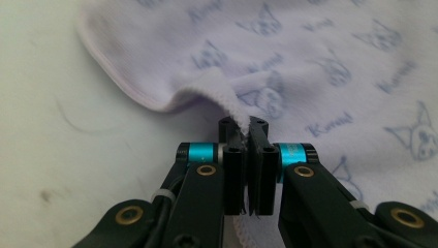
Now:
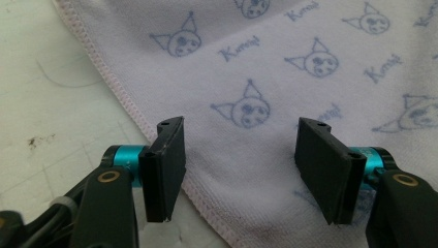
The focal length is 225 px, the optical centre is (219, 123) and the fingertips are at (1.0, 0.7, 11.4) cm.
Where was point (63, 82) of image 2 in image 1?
[81, 126]
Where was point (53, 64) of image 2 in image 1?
[72, 105]
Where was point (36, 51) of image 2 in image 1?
[58, 88]
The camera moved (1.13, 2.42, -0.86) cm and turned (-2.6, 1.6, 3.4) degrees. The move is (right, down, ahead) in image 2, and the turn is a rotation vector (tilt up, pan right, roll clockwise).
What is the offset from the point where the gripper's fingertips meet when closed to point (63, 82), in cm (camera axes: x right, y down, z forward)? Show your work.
In image 1: (81, 126)
Lens distortion: small
Without the rotation = (81, 126) rotated by (2.6, -1.6, -3.4) degrees = (72, 124)
Shift in y = 124 - 82 = 42 px
Pixels from centre = 124 - 123 = 1 px
Depth = (focal length · move down - pixels from centre · move ahead) / shift = (225 · 2.42 - 1 · (-0.86)) / 42 = (544.5 - (-0.86)) / 42 = 545.36 / 42 = 13.0 cm
Right of the camera = (x - centre x) · depth / focal length = (63 - 219) · 13.0 / 225 = -9.0 cm
Down from the camera = (y - centre y) · depth / focal length = (82 - 123) · 13.0 / 225 = -2.4 cm
From the fingertips = (right, down, depth) - fingertips = (-9.0, -2.4, 13.0) - (1.0, 0.7, 11.4) = (-10.0, -3.1, 1.6) cm
Would the fingertips close on that exact spot? no
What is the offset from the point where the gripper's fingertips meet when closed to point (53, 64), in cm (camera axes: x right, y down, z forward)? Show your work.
In image 1: (72, 105)
Lens distortion: small
Without the rotation = (72, 105) rotated by (2.6, -1.6, -3.4) degrees = (61, 103)
Shift in y = 103 - 64 = 39 px
Pixels from centre = 103 - 123 = -20 px
Depth = (focal length · move down - pixels from centre · move ahead) / shift = (225 · 2.42 - (-20) · (-0.86)) / 39 = (544.5 - 17.2) / 39 = 527.3 / 39 = 13.5 cm
Right of the camera ≈ -10.1 cm
Down from the camera ≈ -3.6 cm
From the fingertips = (right, down, depth) - fingertips = (-10.1, -3.6, 13.5) - (1.0, 0.7, 11.4) = (-11.1, -4.3, 2.1) cm
Would the fingertips close on that exact spot? no
